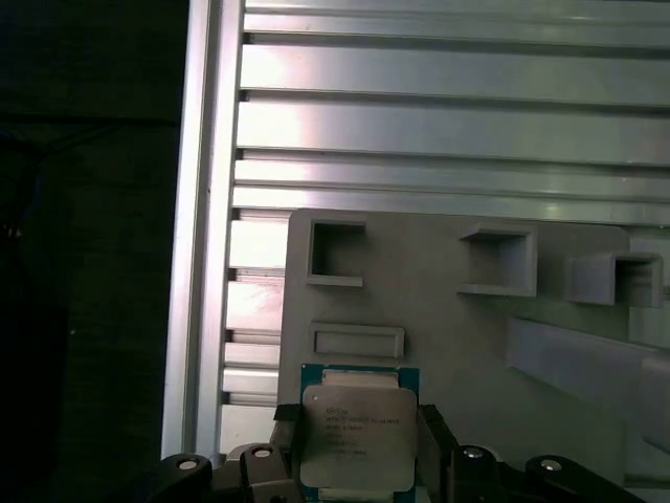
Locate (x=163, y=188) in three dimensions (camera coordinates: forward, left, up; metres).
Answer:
(1.119, 0.457, 0.183)

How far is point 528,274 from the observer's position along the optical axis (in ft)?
0.734

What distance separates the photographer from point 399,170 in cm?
27.4

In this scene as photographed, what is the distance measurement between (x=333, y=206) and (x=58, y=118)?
3.822 feet

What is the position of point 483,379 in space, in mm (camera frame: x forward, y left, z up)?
(259, -94, -77)

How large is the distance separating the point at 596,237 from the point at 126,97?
1215 mm

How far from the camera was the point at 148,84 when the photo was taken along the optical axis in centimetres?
113.2

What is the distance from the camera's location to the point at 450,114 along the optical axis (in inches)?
10.80

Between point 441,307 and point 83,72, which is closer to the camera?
point 441,307

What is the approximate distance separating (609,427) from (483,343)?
9.5 cm

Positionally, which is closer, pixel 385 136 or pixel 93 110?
pixel 385 136

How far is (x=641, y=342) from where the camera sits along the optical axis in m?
0.264

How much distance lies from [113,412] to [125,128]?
76.3cm

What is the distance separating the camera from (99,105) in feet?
3.721

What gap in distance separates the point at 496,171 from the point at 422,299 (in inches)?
3.86

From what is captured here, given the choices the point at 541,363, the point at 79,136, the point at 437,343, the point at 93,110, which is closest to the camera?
the point at 541,363

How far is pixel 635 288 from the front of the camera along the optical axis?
0.233 metres

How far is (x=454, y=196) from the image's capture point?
10.70 inches

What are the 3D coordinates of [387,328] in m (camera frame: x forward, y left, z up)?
(0.250, -0.033, -0.044)

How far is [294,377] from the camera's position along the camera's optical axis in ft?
0.853

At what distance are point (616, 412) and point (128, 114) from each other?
1.263 m

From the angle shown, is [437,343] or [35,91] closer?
[437,343]

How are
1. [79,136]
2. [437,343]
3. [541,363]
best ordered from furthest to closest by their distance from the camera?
1. [79,136]
2. [437,343]
3. [541,363]
